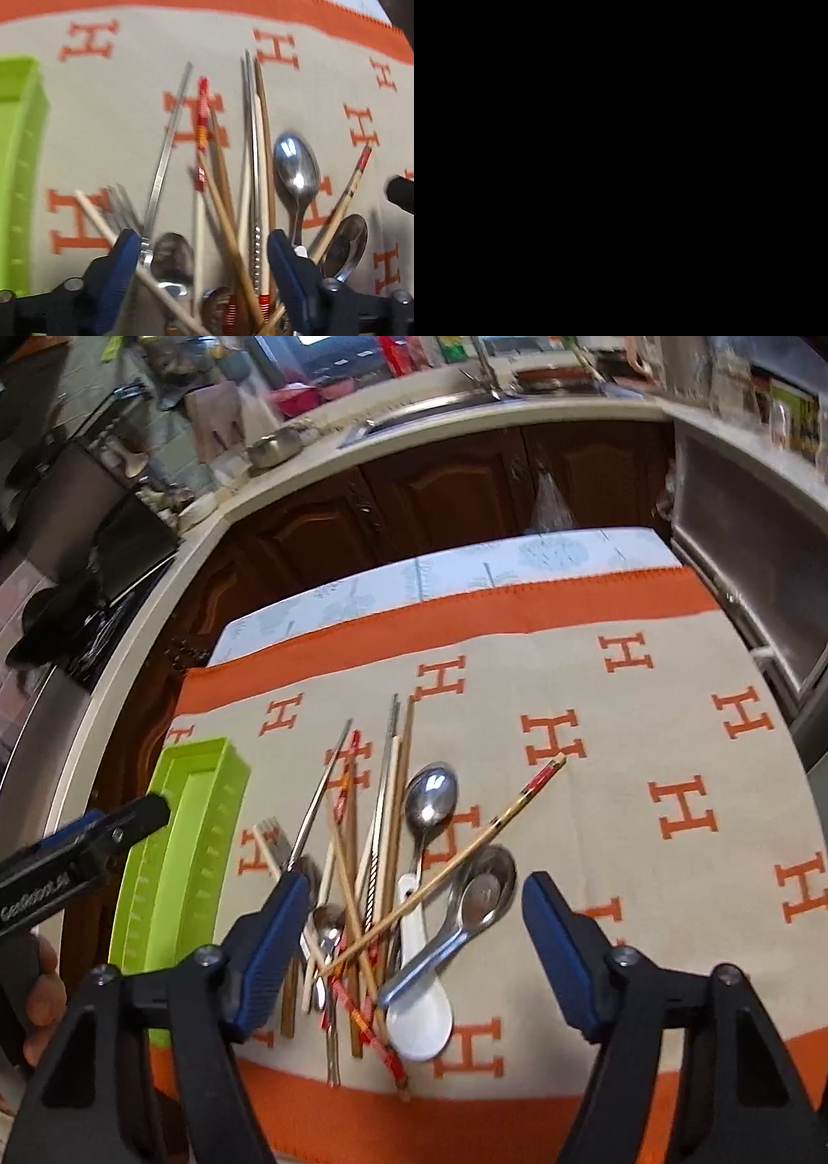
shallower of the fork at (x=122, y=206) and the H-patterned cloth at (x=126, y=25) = fork
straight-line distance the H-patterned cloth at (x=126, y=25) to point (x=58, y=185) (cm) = 14.4
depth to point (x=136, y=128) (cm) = 16.9
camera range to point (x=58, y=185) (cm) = 14.8
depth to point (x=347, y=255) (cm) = 16.9
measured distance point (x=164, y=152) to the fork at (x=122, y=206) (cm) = 4.5
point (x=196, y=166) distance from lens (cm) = 17.1
